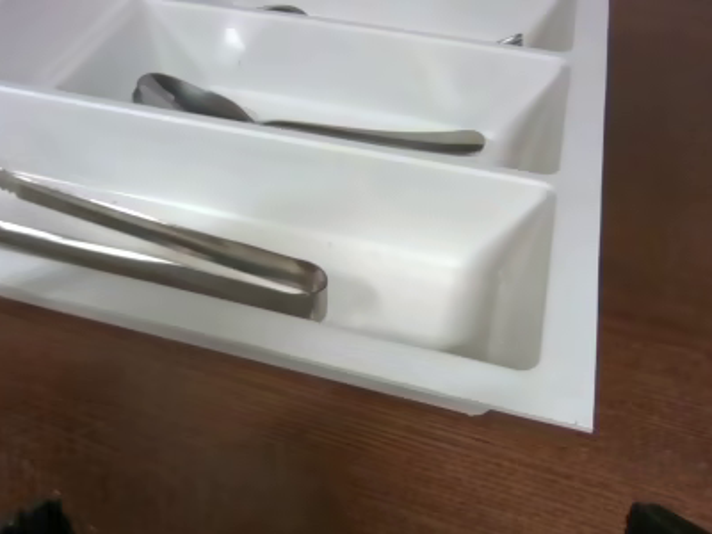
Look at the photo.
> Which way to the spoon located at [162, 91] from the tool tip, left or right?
Left.
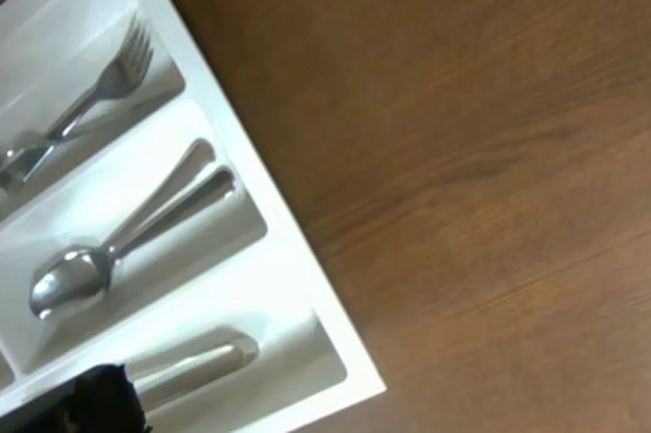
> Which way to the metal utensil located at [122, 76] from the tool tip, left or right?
Left.
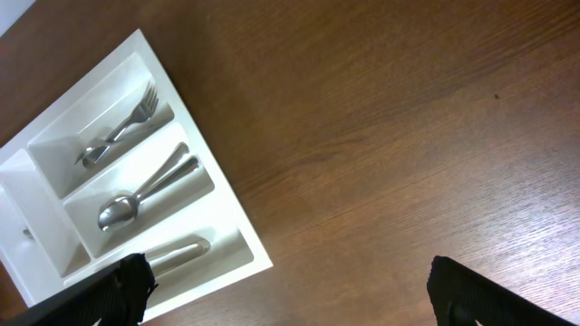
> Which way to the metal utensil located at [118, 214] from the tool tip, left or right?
Left.
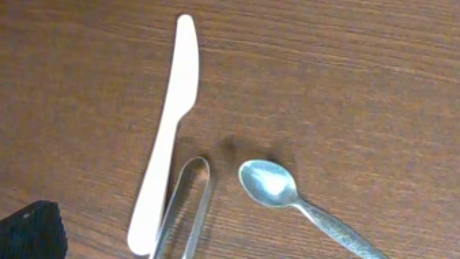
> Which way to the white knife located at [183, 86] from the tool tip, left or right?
Left.
